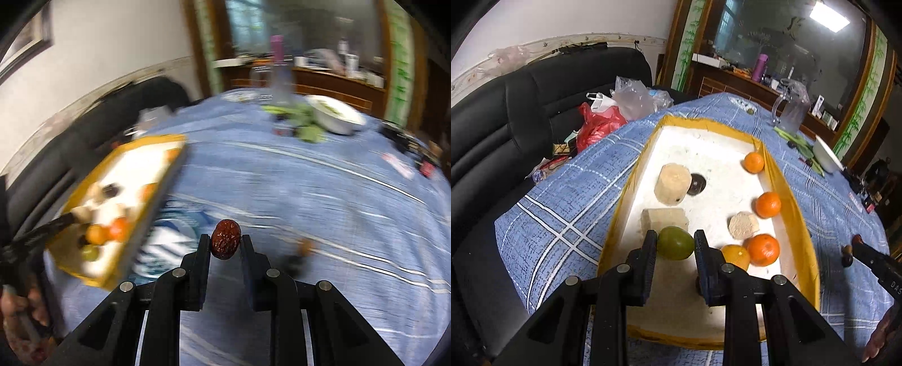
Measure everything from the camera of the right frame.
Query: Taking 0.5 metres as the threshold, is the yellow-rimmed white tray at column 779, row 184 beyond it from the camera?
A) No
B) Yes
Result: A
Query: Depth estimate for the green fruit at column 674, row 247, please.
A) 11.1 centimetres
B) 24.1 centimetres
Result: A
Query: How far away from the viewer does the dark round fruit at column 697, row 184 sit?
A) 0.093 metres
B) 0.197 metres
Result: B
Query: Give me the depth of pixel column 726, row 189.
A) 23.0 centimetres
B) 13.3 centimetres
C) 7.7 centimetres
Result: A
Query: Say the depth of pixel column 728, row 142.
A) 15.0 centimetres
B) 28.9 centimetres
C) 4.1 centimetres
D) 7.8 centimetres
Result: B
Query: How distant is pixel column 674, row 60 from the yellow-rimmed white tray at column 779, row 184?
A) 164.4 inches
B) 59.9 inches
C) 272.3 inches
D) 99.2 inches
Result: B
